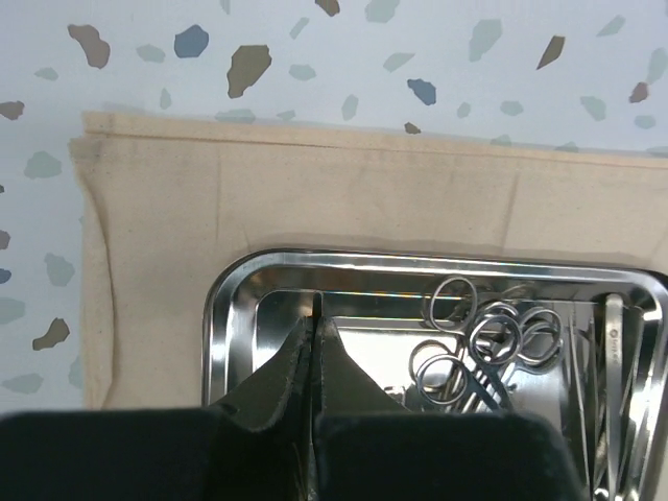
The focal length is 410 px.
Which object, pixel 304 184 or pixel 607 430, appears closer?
pixel 304 184

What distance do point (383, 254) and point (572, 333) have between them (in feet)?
0.361

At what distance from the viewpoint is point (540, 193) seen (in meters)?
0.198

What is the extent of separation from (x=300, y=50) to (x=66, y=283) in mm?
149

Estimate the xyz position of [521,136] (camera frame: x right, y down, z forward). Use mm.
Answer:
(87, -57, 194)

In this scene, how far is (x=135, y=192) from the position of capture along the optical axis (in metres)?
0.177

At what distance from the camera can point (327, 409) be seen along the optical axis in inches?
2.81

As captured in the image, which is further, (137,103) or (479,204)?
(479,204)

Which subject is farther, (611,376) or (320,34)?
(611,376)

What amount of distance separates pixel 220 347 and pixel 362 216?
0.090 metres

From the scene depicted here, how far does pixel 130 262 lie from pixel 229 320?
5.1cm

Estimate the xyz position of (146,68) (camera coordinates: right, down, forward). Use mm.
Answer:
(-83, -79, 172)

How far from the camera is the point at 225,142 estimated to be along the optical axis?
0.179m

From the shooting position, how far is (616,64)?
0.193 m

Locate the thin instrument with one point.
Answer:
(316, 305)

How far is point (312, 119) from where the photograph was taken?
0.183 meters

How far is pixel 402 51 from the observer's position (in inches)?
7.17

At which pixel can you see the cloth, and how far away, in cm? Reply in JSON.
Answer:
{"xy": [156, 230], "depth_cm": 18.0}

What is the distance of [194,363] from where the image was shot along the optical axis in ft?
0.633
